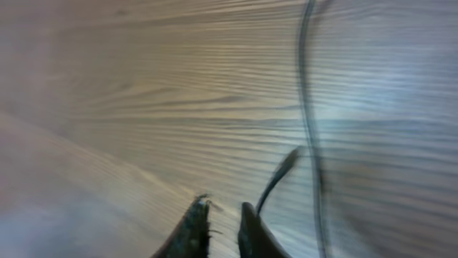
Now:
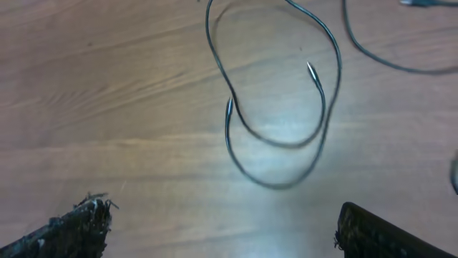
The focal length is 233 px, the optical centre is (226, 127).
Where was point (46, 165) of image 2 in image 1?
[65, 161]
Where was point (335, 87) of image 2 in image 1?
out of view
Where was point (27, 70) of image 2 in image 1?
[59, 35]
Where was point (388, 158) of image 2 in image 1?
out of view
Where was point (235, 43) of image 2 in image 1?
[348, 65]
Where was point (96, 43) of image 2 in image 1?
[127, 13]
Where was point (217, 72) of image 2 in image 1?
[295, 114]
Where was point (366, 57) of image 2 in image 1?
out of view
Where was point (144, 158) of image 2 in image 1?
[159, 207]
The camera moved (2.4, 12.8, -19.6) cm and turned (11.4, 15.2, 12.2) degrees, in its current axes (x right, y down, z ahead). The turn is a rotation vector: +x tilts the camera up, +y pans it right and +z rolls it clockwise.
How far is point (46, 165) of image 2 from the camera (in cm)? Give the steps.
In image 1: (65, 161)
Lens distortion: small
Without the rotation = (65, 161) rotated by (-11.4, -15.2, -12.2) degrees = (-47, 283)
Parallax in y = 283 - 165 = 118 px
Pixels from centre = 283 - 127 = 156 px
Depth = (focal length × move down - pixels from centre × move ahead) / parallax = (233 × 12.8 - 156 × (-19.6)) / 118 = (2982.4 - (-3057.6)) / 118 = 6040 / 118 = 51.2 cm
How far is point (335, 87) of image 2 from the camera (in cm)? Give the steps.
In image 1: out of view, so can't triangulate
Depth by eye ≈ 36.9 cm
